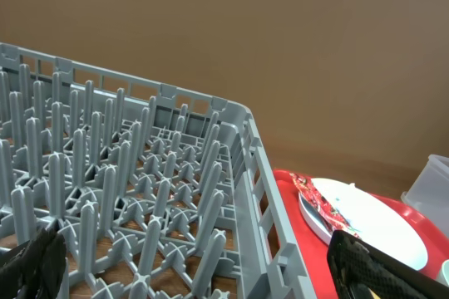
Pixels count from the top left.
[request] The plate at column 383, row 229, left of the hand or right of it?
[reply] right
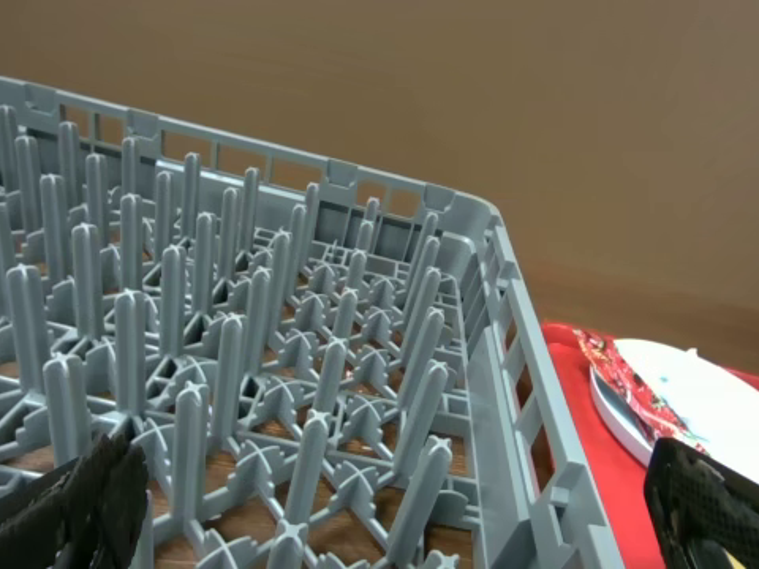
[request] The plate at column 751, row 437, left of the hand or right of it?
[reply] right
